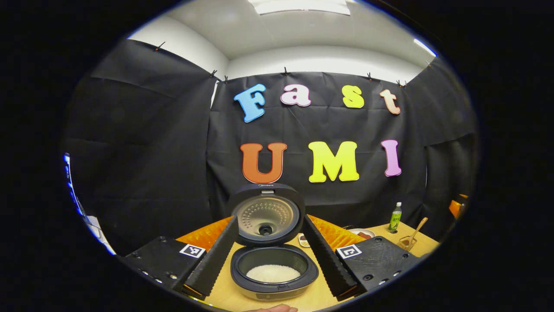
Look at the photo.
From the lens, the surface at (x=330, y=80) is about 34 inches away.
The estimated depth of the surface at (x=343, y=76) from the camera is 34 inches.
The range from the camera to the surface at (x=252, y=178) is 33 inches.
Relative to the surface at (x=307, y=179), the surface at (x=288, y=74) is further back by 5 inches.
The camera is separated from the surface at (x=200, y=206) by 31 inches.
